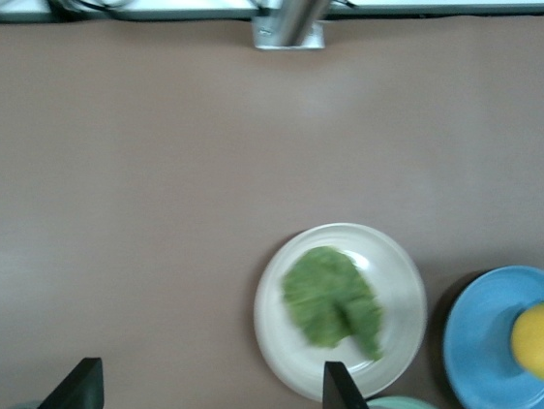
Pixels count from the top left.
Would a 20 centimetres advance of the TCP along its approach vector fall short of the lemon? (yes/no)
yes
